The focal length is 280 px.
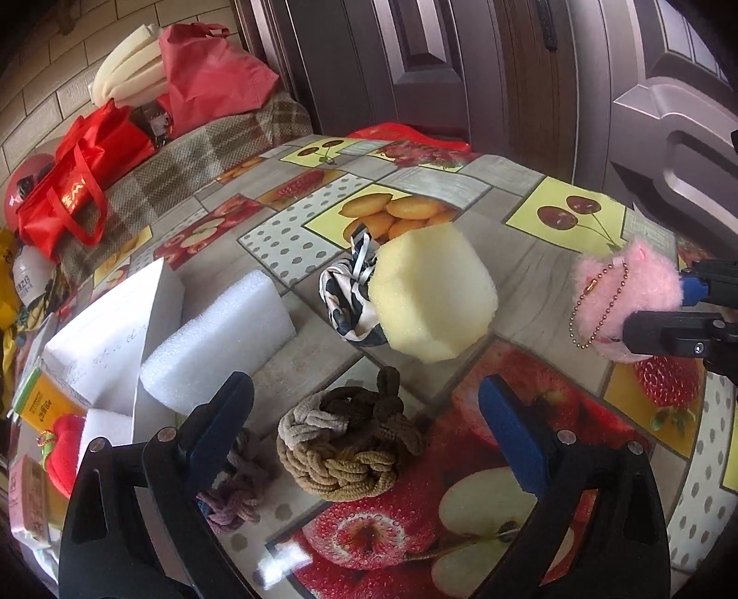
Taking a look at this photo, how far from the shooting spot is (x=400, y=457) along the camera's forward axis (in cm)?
10.4

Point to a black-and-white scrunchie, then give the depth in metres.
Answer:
(346,295), 0.148 metres

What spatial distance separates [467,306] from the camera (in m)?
0.13

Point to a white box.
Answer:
[101, 341]

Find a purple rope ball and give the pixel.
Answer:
[230, 488]

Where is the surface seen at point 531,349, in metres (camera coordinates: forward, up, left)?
(0.133, -0.026, -0.089)

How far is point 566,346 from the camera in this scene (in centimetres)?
12.8

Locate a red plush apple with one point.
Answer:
[64, 442]

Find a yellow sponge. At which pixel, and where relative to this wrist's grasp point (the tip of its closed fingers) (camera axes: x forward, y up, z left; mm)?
[433,295], offset (-12, 38, -29)

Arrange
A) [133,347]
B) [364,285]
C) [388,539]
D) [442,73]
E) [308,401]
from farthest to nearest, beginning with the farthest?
[442,73] > [133,347] > [364,285] > [308,401] > [388,539]

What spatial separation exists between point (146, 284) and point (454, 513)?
29.3 cm

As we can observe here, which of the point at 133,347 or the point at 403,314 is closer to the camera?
the point at 403,314

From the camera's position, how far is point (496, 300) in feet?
0.46

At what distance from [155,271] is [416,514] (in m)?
0.28

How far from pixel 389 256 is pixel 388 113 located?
759 mm

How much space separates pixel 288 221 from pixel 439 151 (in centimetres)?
22.2

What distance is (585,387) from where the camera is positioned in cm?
10.9

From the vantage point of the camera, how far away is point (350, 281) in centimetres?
14.7

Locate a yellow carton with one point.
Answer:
(41, 406)

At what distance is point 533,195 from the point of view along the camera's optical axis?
23.3 centimetres

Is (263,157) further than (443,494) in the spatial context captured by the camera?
Yes

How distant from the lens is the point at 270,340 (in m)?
0.16

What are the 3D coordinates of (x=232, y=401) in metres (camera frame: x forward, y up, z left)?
(0.088, -0.035, 0.047)
